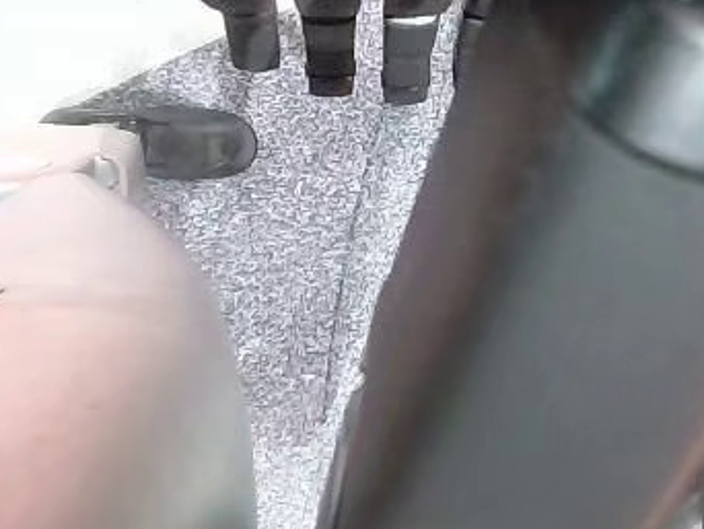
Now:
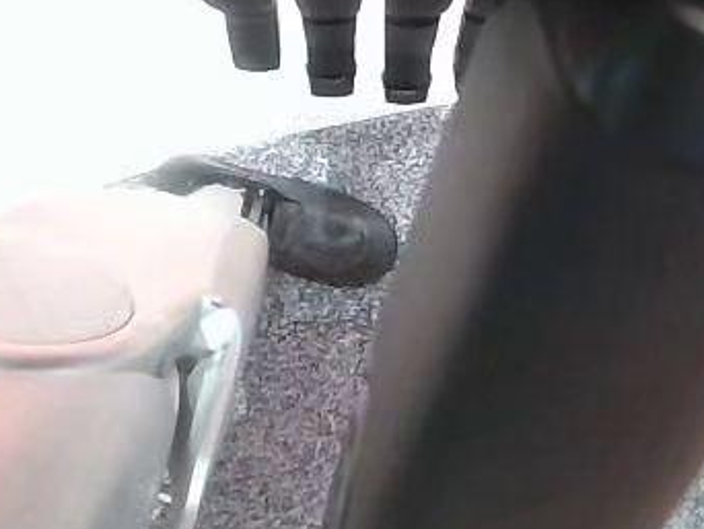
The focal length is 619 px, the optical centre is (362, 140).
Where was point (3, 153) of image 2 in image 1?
out of view
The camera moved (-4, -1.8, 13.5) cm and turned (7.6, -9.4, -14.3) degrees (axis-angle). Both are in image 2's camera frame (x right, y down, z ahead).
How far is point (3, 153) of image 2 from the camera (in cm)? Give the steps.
Same point in image 1: out of view, so can't triangulate
Depth ≈ 47.5 cm
